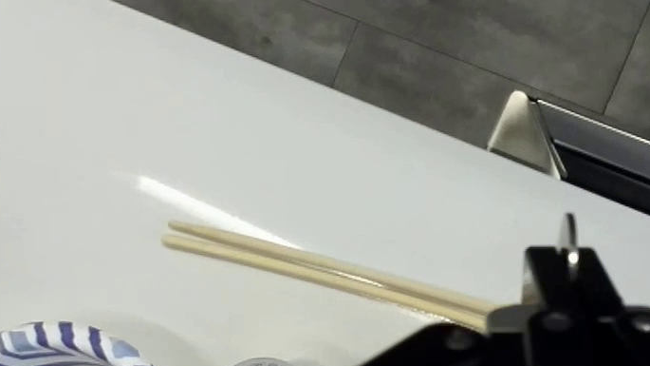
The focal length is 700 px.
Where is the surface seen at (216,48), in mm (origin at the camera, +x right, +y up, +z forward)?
(-52, 66, 363)

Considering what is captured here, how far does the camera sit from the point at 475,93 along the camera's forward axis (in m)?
1.22

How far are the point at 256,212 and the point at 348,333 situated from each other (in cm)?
7.4

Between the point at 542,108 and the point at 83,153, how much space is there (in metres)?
0.24

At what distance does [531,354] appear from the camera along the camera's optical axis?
11.1 cm

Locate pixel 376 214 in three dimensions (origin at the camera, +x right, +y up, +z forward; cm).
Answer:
(2.4, -1.5, 32.8)

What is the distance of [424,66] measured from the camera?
1.26 m

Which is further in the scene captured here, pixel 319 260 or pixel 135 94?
pixel 135 94

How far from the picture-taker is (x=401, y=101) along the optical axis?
127.0 cm

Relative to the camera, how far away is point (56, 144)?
1.271 feet

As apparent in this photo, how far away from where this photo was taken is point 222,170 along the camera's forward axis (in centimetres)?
35.5

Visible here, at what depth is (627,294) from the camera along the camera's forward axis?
288 millimetres

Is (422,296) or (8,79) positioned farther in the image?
(8,79)

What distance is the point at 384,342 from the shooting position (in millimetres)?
319

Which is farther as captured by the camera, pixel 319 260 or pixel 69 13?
pixel 69 13

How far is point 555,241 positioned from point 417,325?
0.07m

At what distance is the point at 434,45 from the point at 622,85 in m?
0.34

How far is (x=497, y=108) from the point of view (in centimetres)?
120.4

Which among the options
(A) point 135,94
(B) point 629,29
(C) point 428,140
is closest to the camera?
(C) point 428,140

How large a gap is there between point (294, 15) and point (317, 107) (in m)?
1.05

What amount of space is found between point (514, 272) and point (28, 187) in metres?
0.25

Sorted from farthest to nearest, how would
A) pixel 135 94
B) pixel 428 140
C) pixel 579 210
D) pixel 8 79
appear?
pixel 8 79 → pixel 135 94 → pixel 428 140 → pixel 579 210

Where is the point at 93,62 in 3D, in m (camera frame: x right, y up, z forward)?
(-0.117, 0.061, 0.386)
